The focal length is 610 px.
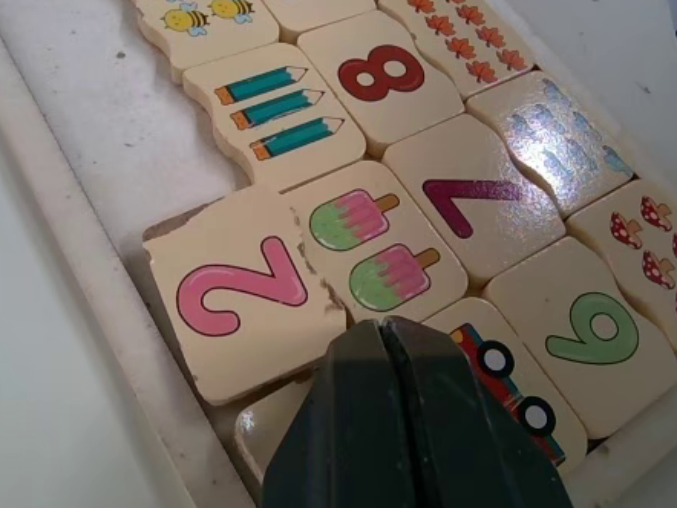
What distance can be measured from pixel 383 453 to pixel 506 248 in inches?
2.78

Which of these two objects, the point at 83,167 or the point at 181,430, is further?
the point at 83,167

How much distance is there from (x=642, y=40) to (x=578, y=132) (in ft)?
0.177

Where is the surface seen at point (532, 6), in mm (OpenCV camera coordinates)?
(54, -69, 173)

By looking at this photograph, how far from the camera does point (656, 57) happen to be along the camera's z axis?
0.569ft

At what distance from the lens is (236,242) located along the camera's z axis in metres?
0.113

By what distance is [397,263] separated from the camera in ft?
0.384

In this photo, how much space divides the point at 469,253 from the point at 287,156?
0.136ft

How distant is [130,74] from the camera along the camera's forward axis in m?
0.132

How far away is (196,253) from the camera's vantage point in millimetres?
111

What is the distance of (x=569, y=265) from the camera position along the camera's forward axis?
0.411ft

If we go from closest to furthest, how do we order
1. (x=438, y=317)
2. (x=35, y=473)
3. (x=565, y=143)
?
(x=35, y=473)
(x=438, y=317)
(x=565, y=143)

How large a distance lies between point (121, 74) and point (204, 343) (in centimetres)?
6.6

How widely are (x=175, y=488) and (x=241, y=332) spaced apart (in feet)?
0.090

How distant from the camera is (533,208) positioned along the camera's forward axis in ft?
0.428

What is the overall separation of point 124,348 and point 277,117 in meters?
0.057

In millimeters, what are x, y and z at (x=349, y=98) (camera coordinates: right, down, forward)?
(2, -34, 135)

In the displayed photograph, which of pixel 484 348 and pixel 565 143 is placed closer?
pixel 484 348

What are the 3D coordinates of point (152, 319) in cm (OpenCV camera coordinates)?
(-3.2, 1.1, 10.4)

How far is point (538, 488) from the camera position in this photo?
0.206 ft

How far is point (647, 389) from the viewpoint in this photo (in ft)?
0.378

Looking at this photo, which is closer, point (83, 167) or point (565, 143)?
point (83, 167)

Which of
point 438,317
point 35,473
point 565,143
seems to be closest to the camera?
point 35,473
